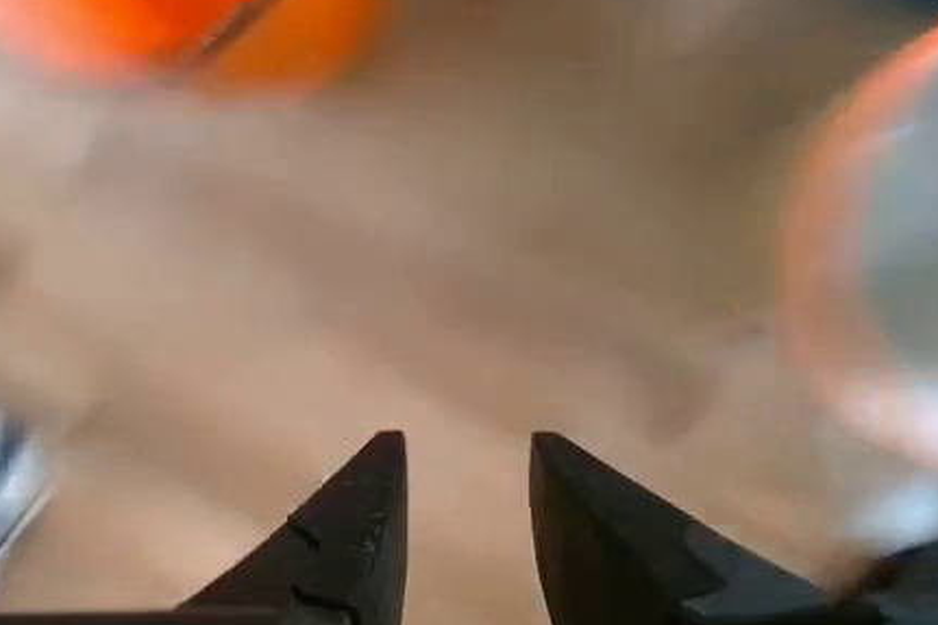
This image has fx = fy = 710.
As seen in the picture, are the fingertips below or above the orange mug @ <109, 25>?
Below.

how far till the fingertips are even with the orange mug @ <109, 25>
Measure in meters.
0.179 metres.

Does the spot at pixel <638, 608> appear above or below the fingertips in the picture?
Below.

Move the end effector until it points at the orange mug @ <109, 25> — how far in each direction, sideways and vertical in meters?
0.116 metres left / 0.074 metres up.

